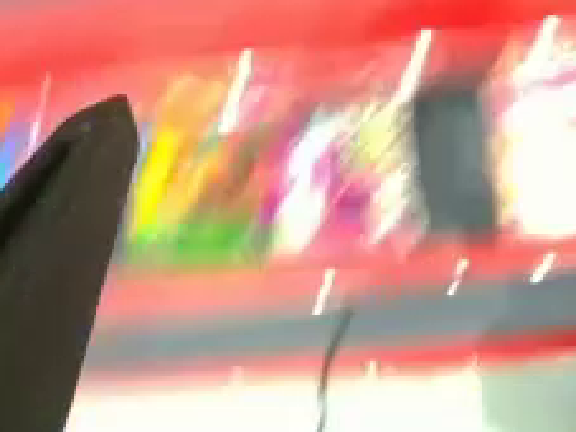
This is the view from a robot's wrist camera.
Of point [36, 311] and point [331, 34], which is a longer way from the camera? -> point [331, 34]
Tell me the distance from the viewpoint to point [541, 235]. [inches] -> 23.5 in
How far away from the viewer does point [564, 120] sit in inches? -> 22.6 in
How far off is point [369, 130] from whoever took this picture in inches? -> 23.8 in
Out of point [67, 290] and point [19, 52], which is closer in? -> point [67, 290]
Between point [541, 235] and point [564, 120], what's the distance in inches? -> 3.4 in
